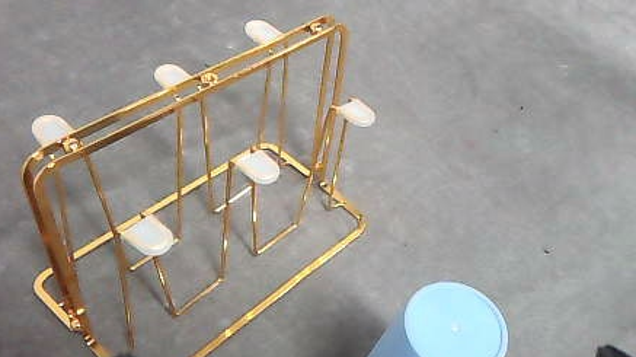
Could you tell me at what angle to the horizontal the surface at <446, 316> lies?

approximately 1°

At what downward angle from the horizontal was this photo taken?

approximately 48°

